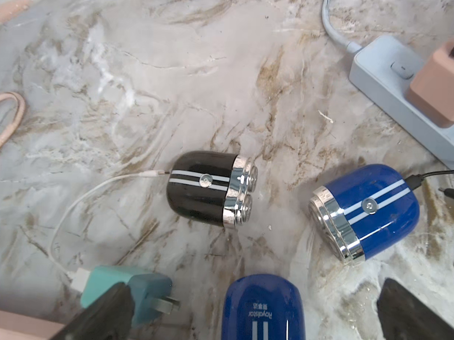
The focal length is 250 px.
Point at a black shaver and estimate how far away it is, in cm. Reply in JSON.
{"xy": [211, 183], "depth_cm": 18.7}
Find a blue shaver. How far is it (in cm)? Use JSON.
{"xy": [363, 207], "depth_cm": 17.0}
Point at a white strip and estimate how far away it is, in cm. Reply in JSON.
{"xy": [393, 186], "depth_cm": 17.6}
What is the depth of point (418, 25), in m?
0.261
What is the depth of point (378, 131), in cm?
22.3
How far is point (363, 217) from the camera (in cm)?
16.7
